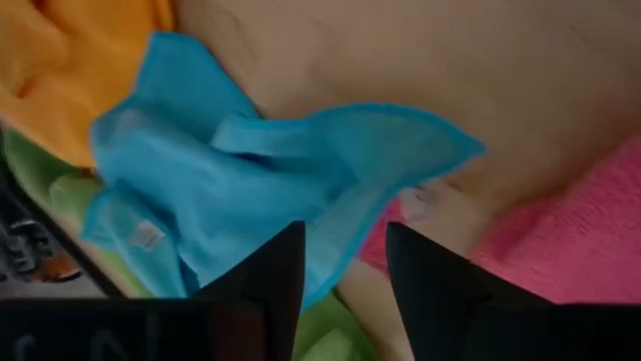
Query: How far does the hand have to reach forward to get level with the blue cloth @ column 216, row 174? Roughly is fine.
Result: 10 centimeters
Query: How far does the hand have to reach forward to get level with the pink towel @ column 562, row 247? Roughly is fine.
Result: 2 centimeters
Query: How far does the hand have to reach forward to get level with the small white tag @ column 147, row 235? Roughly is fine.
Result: 15 centimeters
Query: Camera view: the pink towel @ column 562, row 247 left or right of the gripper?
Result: right
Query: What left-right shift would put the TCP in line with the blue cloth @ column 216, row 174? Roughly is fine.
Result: 8 centimeters left
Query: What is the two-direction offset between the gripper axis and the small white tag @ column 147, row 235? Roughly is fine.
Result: 16 centimeters left / 8 centimeters down
